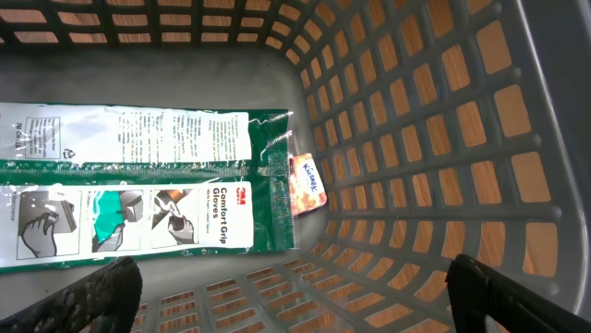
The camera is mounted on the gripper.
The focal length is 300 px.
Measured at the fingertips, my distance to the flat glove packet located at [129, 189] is 21.3 centimetres.
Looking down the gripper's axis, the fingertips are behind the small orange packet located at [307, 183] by 18.8 centimetres.
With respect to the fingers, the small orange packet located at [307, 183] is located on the right.
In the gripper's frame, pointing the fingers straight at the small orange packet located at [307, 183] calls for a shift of 1.1 centimetres right and 7.2 centimetres down.
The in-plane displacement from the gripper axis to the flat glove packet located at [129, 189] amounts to 14.2 centimetres left and 5.6 centimetres down.
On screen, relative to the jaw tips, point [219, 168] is higher.
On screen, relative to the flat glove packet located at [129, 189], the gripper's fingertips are lower.
